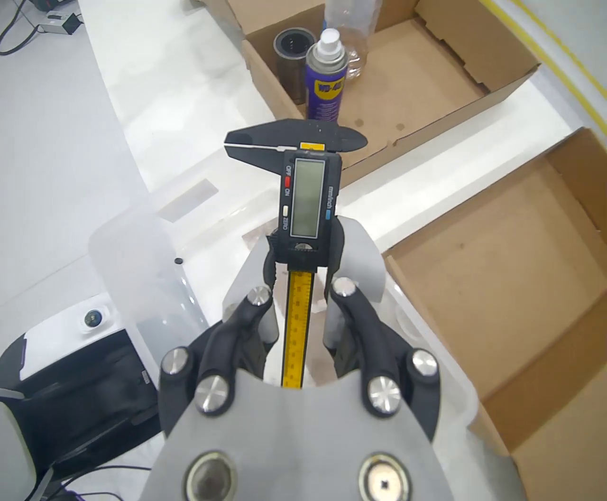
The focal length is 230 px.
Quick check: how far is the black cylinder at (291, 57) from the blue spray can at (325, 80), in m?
0.060 m
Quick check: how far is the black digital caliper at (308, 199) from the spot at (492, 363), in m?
0.299 m
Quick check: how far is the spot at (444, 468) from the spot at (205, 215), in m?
0.393 m
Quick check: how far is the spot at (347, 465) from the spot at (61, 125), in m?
1.932 m
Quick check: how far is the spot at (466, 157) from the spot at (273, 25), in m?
0.305 m
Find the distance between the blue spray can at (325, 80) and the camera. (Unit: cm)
22.8 cm
